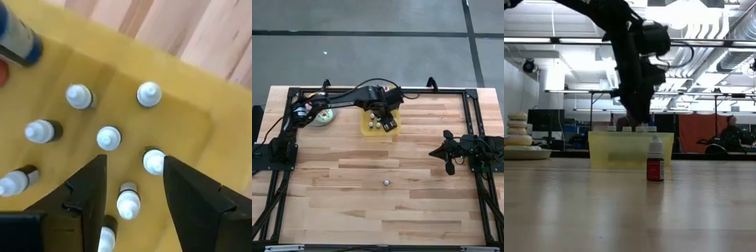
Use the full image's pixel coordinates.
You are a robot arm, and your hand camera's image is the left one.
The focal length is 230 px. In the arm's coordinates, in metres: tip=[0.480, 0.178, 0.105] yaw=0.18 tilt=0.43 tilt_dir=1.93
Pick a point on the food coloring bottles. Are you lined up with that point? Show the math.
Food coloring bottles: pixel (108, 137)
Spot straight below the gripper: (139, 157)
Gap right in the picture ≈ -0.021 m
Gap up in the picture ≈ 0.016 m
Picture right, in the arm's axes = (cos(yaw), sin(yaw)) = (cos(0.18), sin(0.18)) = (0.984, 0.179)
Picture up, in the arm's axes = (-sin(yaw), cos(yaw)) = (-0.179, 0.984)
Move = gap right · picture right + gap up · picture up = -0.021 · (0.984, 0.179) + 0.016 · (-0.179, 0.984) = (-0.024, 0.012) m
New position = tip + move = (0.480, 0.178) + (-0.024, 0.012) = (0.456, 0.190) m
Length of the move = √((-0.024)² + 0.012²) = 0.027 m
Lined up (within 0.02 m)? 0.027 ≥ 0.02, so no
